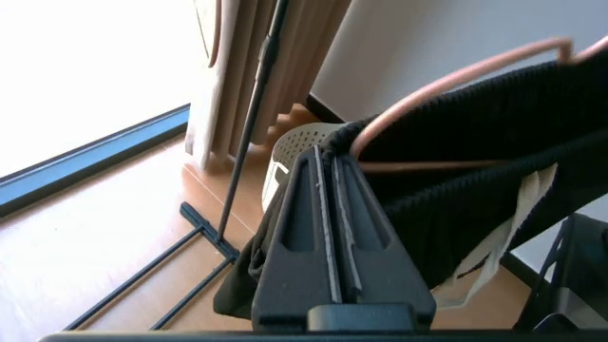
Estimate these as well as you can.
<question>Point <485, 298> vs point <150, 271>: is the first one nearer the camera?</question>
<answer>No.</answer>
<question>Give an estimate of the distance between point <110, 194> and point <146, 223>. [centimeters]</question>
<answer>18.5</answer>
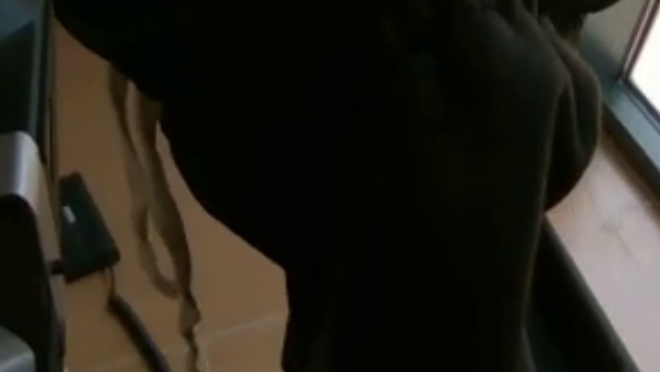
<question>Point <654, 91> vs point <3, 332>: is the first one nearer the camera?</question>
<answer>No.</answer>
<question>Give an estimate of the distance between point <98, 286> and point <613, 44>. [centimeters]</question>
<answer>121.5</answer>
